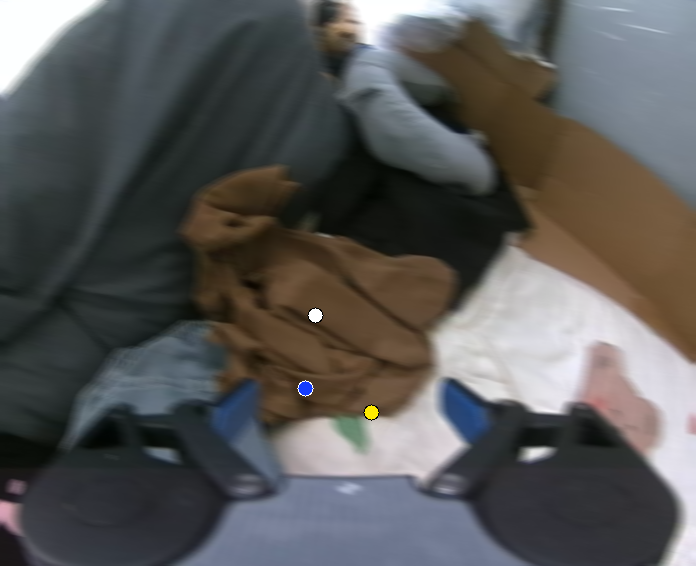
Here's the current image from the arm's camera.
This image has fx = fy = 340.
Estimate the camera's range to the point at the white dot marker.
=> 35.3 cm.
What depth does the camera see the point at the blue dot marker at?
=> 35.0 cm.
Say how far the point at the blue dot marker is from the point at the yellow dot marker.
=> 7.9 cm.
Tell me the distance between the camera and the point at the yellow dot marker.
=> 36.3 cm.
